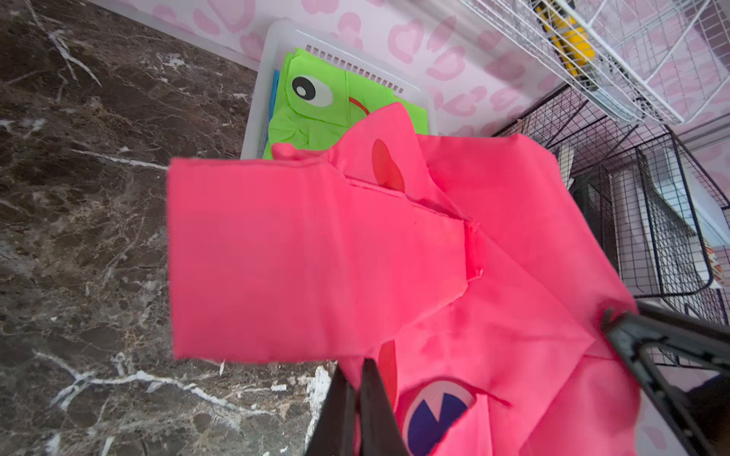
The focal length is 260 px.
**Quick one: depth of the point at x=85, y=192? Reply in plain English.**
278 mm.

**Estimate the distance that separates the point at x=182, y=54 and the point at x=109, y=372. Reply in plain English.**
I get 389 mm.

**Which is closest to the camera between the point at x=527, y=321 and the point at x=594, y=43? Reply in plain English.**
The nearer one is the point at x=527, y=321.

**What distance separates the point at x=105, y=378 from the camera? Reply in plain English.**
Its depth is about 246 mm.

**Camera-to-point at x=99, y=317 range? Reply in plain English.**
Looks like 255 mm.

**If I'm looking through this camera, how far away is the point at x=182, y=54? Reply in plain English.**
372 mm from the camera.

